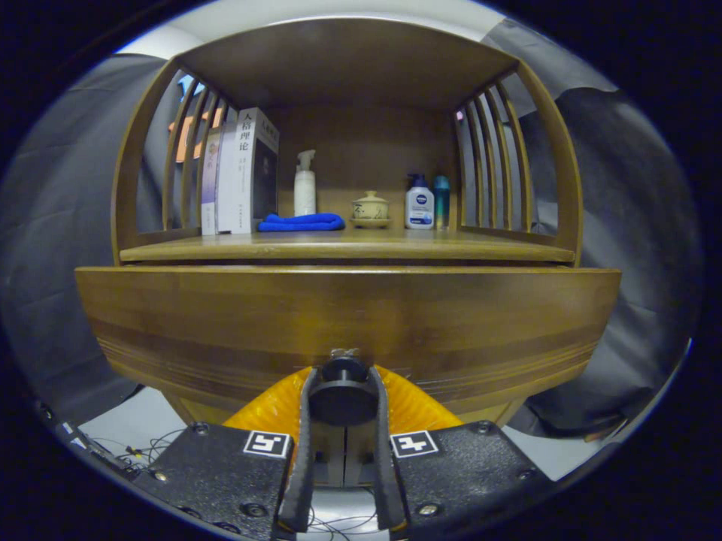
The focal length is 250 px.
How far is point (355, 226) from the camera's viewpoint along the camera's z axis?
0.477 m

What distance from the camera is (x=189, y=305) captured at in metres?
0.132

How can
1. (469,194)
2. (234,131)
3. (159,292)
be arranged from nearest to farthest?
(159,292), (234,131), (469,194)

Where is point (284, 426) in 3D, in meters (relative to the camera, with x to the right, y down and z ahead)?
(-0.029, 0.070, 0.075)

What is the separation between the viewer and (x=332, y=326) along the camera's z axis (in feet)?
0.459

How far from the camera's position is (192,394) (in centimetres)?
14.5

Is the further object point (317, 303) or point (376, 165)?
point (376, 165)

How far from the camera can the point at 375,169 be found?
1.659 ft

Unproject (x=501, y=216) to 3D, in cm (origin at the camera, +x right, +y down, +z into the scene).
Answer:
(25.1, -11.2, 38.1)

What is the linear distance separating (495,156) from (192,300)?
50.9 cm

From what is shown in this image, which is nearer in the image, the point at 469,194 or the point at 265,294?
the point at 265,294

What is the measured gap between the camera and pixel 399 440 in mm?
62

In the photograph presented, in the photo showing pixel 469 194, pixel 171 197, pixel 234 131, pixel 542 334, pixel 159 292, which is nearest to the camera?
pixel 159 292

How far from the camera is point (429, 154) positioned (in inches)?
19.75

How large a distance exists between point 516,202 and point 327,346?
1.292 feet

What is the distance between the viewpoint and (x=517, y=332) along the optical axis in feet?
0.501

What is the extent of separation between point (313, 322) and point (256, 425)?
0.077 meters

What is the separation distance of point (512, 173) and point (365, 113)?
36.3cm

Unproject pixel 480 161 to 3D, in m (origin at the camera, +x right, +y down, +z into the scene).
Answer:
(0.240, -0.249, 0.404)

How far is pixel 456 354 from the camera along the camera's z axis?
0.493ft

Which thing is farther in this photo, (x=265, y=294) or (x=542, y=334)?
(x=542, y=334)

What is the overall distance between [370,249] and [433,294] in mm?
73

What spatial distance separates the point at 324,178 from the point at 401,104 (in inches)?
11.63
